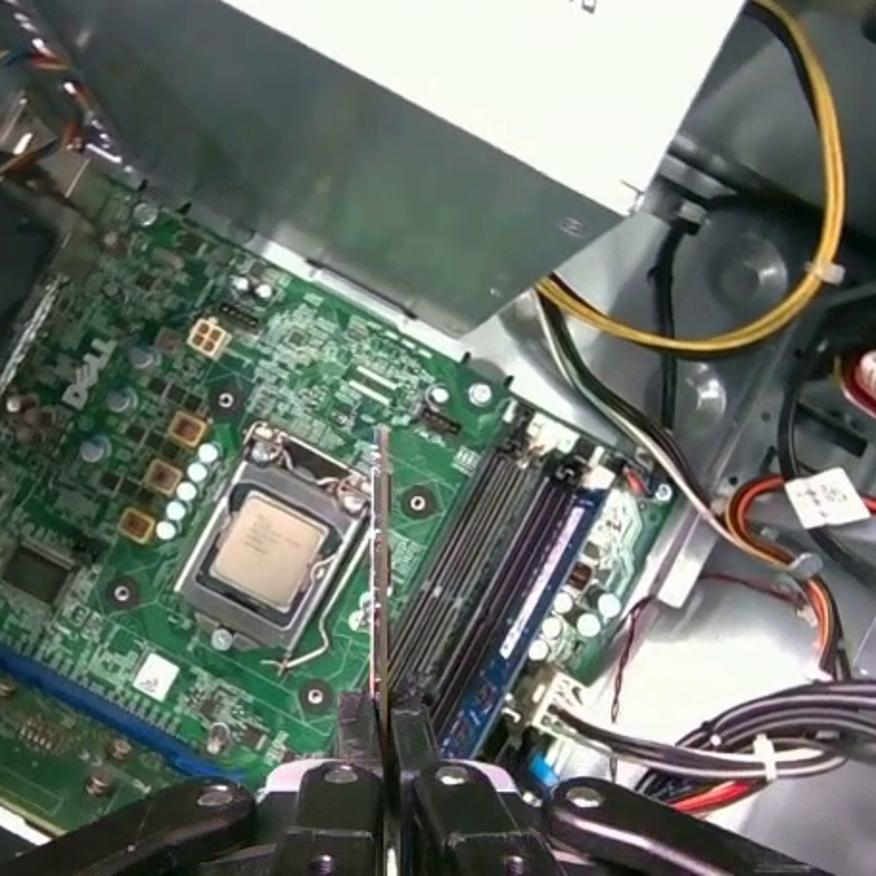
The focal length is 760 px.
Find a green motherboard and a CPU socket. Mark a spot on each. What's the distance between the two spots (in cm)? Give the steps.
Green motherboard: at (131, 612), depth ≈ 26.1 cm
CPU socket: at (288, 522), depth ≈ 25.6 cm
Gap in the image plane ≈ 6.3 cm
Depth gap = 26.1 − 25.6 = 0.5 cm
Distance = √(gap in the image plane² + depth gap²) = √(6.3² + 0.5²) = 6.3 cm
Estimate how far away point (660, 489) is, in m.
0.265
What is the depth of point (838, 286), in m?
0.273
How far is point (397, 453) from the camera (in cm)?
26.4
